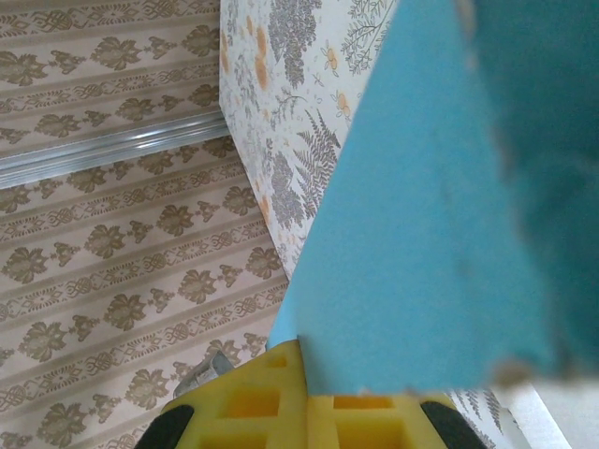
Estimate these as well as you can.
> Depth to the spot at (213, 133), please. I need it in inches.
31.4 in
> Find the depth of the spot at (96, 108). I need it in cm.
64.7 cm
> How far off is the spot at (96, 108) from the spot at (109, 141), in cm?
8.8 cm
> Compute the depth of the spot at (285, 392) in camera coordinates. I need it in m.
0.069 m
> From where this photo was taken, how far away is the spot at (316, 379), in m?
0.072 m
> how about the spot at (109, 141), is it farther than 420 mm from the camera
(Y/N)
Y
